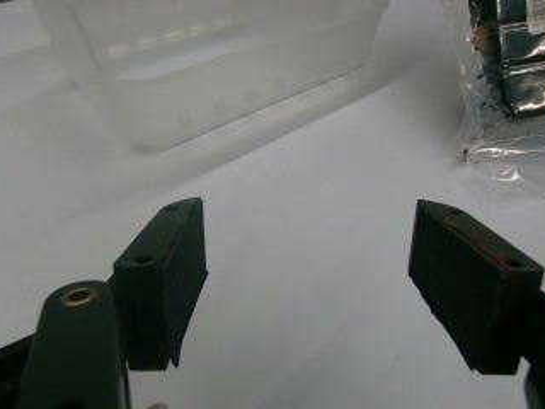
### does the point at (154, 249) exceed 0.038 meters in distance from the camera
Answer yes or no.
Yes.

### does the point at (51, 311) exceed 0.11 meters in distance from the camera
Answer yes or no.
No.

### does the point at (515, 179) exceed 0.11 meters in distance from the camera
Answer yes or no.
Yes.

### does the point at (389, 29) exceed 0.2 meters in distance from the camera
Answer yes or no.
Yes.

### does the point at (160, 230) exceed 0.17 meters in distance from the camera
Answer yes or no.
No.

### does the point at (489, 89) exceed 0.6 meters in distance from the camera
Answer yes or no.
No.

